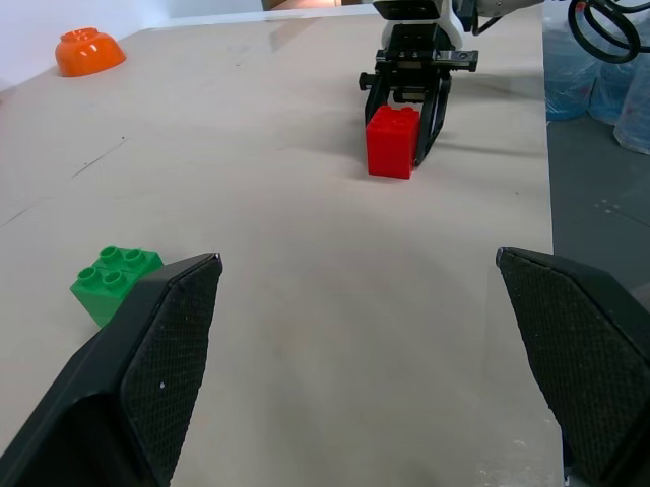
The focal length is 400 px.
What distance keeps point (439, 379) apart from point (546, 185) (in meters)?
0.162

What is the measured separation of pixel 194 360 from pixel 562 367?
0.072 meters

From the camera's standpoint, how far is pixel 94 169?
1.162 feet

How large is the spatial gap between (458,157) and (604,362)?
9.62 inches

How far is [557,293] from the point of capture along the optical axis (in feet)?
0.254

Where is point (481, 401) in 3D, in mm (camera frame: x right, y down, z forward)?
(61, 61, 154)

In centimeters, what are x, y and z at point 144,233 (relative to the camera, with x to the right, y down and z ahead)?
(-12.1, -0.7, 26.9)

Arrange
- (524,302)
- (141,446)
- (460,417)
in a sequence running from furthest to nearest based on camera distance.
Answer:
(460,417)
(524,302)
(141,446)

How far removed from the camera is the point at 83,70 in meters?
0.597

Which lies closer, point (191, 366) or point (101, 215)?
point (191, 366)

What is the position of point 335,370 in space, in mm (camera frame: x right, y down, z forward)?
(5, 55, 172)

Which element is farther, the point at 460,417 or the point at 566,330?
the point at 460,417

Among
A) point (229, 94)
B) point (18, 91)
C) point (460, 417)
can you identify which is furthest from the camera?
point (18, 91)

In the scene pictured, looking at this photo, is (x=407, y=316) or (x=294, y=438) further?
(x=407, y=316)

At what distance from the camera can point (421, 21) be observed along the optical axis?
0.298 metres

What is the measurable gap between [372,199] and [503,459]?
0.167 meters

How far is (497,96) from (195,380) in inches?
14.47

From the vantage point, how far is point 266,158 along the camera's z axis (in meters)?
0.325

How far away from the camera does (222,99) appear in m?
0.442

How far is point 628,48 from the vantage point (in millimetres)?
310

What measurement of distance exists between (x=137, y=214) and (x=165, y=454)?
0.254 metres

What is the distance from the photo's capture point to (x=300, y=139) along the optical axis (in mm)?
343

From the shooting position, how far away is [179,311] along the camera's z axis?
0.075 m
